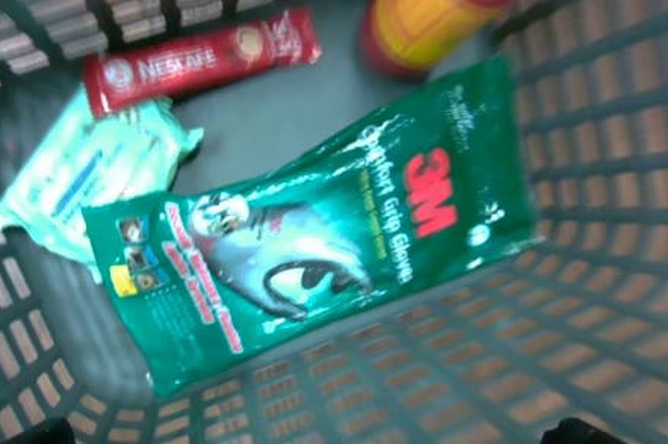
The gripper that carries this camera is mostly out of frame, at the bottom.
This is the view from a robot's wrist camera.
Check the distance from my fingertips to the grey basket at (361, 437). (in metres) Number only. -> 0.157
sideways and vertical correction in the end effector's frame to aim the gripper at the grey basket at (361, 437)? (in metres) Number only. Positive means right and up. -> [0.023, -0.109]
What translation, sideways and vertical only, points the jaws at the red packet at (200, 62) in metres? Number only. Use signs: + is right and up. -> [-0.071, 0.054]
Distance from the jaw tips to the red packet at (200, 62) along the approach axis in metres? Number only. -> 0.251
